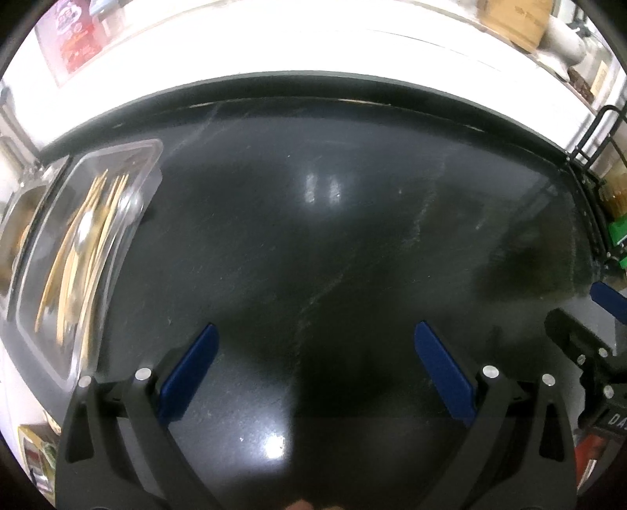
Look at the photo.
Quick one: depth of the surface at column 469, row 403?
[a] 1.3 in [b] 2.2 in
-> b
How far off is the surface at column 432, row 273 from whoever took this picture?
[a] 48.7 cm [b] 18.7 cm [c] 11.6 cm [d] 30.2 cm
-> b
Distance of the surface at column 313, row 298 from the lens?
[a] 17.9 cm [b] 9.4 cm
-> a
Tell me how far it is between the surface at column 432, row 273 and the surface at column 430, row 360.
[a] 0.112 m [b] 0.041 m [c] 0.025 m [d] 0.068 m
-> a
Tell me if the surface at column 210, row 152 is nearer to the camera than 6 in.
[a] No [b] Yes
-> a
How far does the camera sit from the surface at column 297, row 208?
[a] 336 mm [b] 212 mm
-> b
